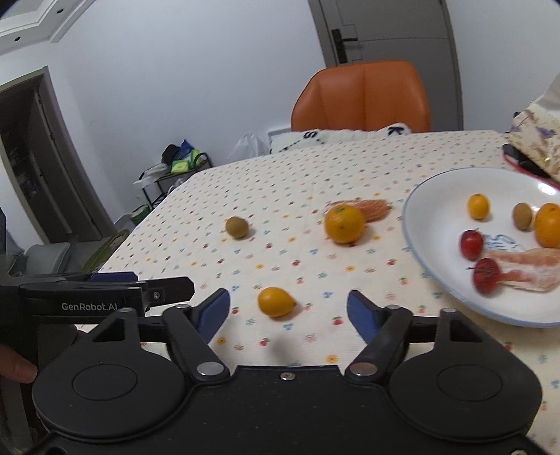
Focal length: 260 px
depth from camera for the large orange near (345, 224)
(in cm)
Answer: The depth is 23.6 cm.
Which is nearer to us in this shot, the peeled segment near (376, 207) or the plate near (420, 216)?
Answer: It looks like the plate is nearer.
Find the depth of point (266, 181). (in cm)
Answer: 43.6 cm.
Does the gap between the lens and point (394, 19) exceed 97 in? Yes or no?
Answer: no
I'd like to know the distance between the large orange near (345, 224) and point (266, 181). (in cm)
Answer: It comes to 23.3 cm.
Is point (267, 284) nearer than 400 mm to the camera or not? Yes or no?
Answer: yes
